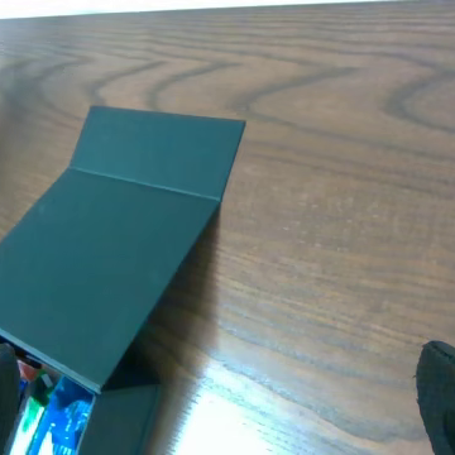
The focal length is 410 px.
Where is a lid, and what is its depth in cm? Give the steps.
Position in the image: (62, 290)
Endpoints: (23, 346), (170, 115)
Span in the image = √((170 − 23)² + (346 − 115)²) = 274 px
Actual span ≈ 25.3 cm
Depth = focal length × actual span ÷ span in the image = 410 × 25.3 ÷ 274 = 37.9 cm
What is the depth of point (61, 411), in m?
0.297
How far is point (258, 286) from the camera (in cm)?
33.4
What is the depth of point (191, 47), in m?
0.430
